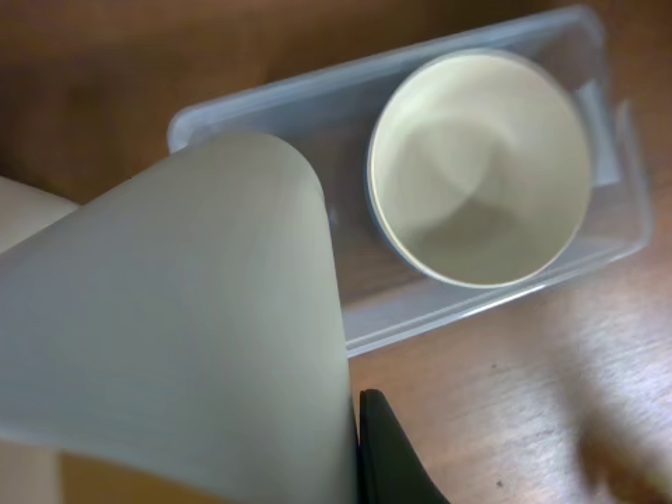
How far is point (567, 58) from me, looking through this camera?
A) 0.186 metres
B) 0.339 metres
B)
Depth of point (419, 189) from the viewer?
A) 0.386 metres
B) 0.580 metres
A)
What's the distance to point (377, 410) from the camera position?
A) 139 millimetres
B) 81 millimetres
B)
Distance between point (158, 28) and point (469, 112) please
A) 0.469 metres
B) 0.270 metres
B)
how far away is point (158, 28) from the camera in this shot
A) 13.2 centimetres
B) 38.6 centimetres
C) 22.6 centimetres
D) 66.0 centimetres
B)
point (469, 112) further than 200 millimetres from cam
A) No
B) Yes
B)
